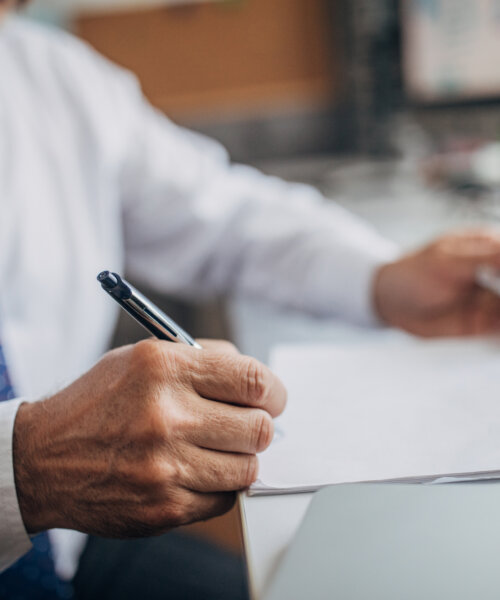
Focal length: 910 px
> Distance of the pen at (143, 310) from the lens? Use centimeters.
In this image, the depth of the pen at (143, 310) is roughly 43.7 centimeters.
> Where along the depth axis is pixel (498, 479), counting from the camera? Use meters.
The range from the camera to pixel (498, 479) is 0.406 meters.
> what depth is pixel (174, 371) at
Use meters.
The camera sees pixel (174, 371) at a depth of 0.426 meters.
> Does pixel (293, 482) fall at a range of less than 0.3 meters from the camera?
No.
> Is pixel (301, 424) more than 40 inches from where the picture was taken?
No.
